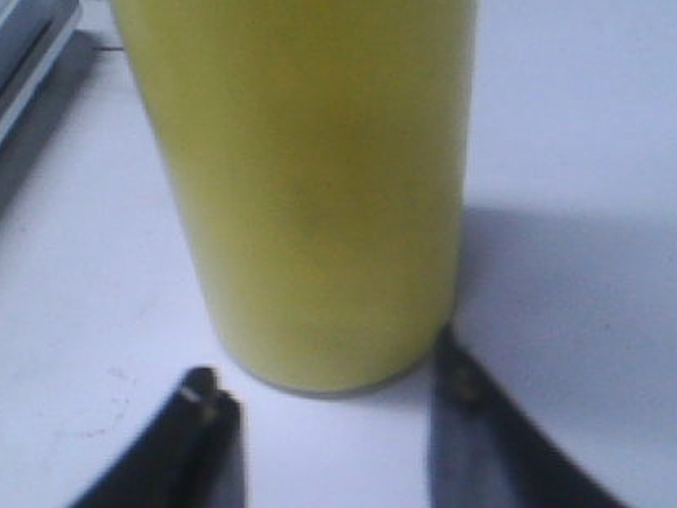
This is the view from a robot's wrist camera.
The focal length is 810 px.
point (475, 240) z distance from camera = 0.216 meters.
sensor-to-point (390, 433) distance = 0.181 meters.
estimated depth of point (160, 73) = 0.129 meters.
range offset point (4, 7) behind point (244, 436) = 0.134 meters.
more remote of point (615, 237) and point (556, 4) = Point (556, 4).
